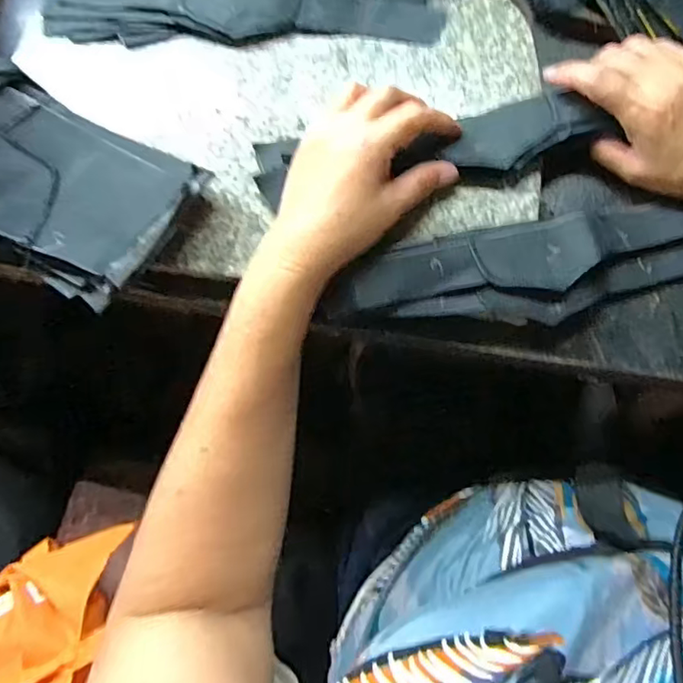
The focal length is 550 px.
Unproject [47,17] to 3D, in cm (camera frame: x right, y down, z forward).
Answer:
(-22.6, -25.4, 42.0)

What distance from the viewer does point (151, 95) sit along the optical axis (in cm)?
40.2

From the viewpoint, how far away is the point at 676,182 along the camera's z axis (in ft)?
1.044

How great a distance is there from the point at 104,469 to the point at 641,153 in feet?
2.079

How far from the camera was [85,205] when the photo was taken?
36.3 cm

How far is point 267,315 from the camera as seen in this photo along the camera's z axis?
1.060 ft

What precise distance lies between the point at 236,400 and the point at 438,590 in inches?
7.85

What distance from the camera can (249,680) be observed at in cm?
32.9

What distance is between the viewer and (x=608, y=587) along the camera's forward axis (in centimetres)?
30.3

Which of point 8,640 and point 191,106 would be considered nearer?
point 191,106

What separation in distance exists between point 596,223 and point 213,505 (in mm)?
283

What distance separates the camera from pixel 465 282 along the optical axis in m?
0.339

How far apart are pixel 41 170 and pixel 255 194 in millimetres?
131

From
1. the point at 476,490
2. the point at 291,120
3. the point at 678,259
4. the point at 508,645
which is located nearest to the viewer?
the point at 508,645

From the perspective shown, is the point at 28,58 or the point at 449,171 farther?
the point at 28,58

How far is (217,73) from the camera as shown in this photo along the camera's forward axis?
39.5cm

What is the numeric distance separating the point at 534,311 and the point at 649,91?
0.511 feet

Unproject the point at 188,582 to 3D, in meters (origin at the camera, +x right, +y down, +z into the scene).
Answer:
(-0.075, 0.118, 0.338)

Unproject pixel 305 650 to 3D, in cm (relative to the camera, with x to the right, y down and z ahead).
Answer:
(-2.0, 22.7, 49.8)

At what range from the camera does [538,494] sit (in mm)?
432

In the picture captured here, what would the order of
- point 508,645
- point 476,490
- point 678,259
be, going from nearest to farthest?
point 508,645
point 678,259
point 476,490

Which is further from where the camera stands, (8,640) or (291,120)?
(8,640)

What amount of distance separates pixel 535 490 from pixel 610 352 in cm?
14.3
